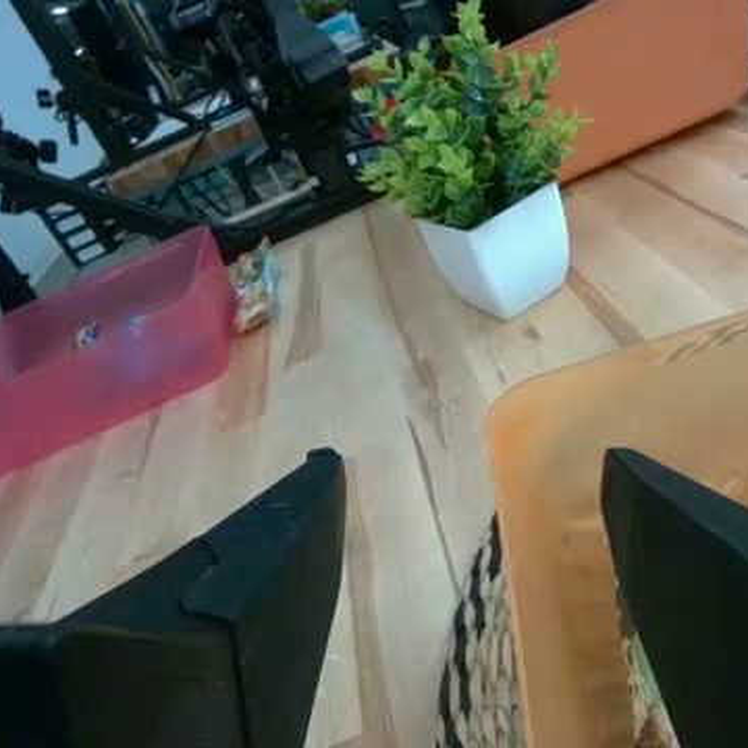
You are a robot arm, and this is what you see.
[INFO] sideways alignment to the pale orange tray seen at [676, 416]: Right 7.8 cm
[INFO] the pale orange tray seen at [676, 416] observed depth: 23.7 cm
